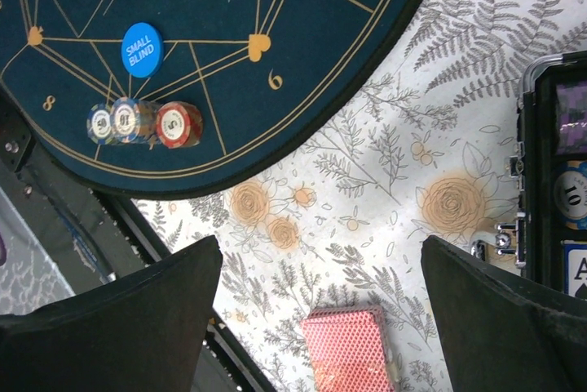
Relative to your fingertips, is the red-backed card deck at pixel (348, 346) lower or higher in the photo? lower
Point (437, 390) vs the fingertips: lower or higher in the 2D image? lower
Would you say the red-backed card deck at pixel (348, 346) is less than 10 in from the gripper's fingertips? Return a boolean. true
